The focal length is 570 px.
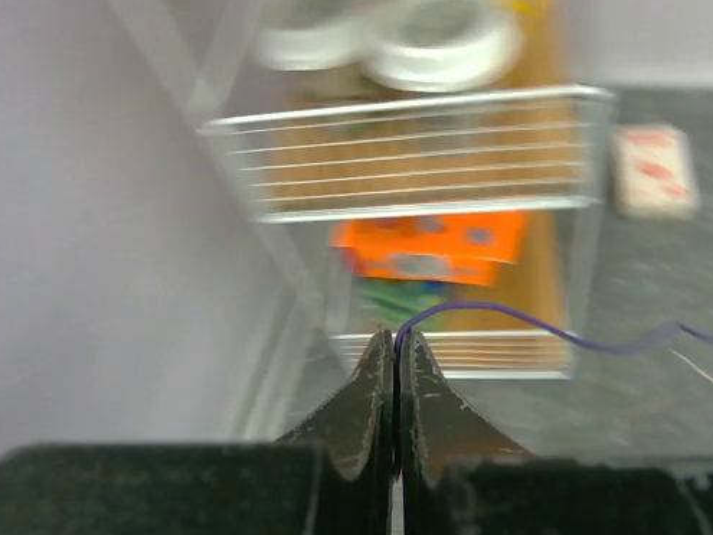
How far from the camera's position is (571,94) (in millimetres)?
256

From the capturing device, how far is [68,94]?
1.222ft

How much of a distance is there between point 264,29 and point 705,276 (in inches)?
18.02

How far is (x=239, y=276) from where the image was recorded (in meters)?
0.587

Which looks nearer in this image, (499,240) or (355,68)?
(355,68)

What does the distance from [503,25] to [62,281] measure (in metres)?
0.313

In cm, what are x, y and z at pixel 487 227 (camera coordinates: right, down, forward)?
(10.8, -3.3, 45.8)

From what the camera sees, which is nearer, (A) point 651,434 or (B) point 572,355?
(A) point 651,434

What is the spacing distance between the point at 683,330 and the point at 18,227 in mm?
525

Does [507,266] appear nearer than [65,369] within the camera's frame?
No

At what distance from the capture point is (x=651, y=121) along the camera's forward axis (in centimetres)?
64.2

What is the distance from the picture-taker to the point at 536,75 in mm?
355

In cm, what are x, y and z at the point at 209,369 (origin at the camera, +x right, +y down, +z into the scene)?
(-14.0, 9.8, 55.3)

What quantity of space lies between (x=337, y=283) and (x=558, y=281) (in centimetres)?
22.0

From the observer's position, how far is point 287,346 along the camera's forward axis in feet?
1.962

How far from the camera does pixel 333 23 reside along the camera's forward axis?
0.298 meters

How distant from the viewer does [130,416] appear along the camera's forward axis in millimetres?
457
